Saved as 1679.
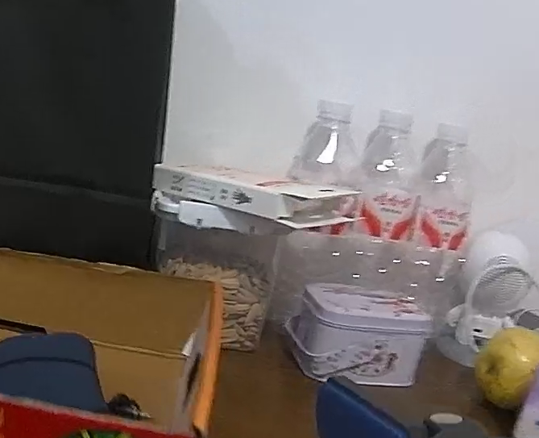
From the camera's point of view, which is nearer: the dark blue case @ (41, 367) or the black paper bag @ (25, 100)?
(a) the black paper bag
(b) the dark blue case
(b)

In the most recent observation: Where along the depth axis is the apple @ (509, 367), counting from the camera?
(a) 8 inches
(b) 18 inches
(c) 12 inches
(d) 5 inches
(b)

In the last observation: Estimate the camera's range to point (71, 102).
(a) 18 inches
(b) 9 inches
(a)

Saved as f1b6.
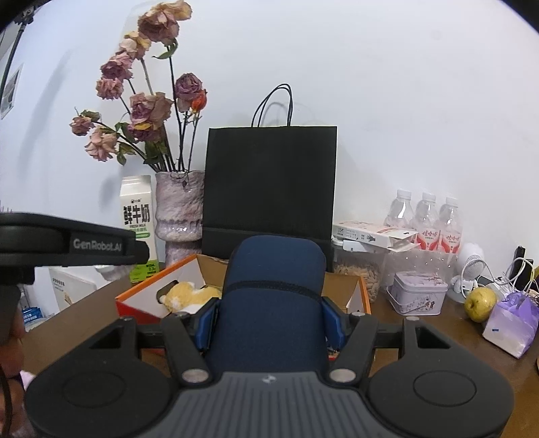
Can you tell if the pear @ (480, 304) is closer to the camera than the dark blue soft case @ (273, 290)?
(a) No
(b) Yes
(a)

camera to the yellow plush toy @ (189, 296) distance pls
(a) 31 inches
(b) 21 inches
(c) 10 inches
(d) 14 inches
(d)

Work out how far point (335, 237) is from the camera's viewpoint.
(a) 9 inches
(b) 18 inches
(b)

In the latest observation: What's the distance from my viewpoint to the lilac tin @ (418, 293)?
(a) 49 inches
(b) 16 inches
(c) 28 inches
(b)

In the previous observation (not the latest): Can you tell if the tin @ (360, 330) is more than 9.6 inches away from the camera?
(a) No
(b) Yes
(b)

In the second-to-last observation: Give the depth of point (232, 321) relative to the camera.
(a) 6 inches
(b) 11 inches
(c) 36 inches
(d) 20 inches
(d)

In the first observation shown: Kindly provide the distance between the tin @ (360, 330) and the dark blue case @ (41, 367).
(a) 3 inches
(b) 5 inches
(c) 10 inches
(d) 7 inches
(c)

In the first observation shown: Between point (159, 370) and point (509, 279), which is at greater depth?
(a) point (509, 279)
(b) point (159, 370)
(a)

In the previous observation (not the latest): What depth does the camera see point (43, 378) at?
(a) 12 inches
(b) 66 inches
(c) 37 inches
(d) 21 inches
(a)

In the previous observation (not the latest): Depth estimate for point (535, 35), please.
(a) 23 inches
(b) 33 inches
(a)

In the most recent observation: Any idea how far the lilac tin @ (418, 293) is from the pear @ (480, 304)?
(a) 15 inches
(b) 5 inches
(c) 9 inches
(b)

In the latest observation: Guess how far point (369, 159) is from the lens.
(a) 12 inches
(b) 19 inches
(b)

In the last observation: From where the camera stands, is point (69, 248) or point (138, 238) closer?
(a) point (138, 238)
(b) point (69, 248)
(b)

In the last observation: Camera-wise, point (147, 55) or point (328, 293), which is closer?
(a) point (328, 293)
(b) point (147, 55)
(a)

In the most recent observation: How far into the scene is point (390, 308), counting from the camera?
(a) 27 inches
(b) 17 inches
(b)

